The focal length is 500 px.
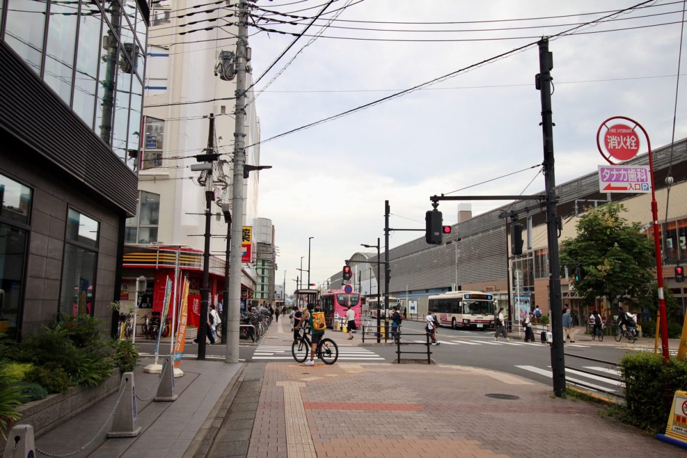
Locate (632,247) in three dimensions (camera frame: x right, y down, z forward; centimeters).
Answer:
(1801, 116, 3131)

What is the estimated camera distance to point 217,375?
42.2ft

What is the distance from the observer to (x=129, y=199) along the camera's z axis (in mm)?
13586

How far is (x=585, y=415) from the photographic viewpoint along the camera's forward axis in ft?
30.2

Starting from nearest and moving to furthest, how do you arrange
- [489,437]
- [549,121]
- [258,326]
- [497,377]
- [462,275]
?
[489,437], [549,121], [497,377], [258,326], [462,275]

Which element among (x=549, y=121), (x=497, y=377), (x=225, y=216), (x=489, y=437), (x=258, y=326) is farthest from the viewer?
(x=258, y=326)

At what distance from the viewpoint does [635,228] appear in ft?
105

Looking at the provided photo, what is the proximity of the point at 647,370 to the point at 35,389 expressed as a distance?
30.4 ft

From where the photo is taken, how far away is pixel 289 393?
10.5 m

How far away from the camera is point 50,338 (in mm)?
8086

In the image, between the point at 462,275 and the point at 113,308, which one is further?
the point at 462,275

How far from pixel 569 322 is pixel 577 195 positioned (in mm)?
20032

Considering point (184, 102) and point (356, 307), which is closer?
point (184, 102)

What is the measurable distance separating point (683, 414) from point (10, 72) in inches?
436

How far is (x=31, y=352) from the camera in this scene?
25.5ft

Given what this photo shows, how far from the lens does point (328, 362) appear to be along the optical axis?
15.8 metres

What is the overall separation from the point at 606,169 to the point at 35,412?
1037 centimetres

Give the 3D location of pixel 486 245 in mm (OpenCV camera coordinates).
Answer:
(17693, 2013, 61969)

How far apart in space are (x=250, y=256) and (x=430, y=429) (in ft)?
83.4

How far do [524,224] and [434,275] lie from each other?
2779 centimetres

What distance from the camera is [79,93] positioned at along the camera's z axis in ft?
33.7

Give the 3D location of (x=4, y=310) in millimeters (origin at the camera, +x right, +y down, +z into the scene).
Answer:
(-5371, 1283, 7953)

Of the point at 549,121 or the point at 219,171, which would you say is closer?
the point at 549,121
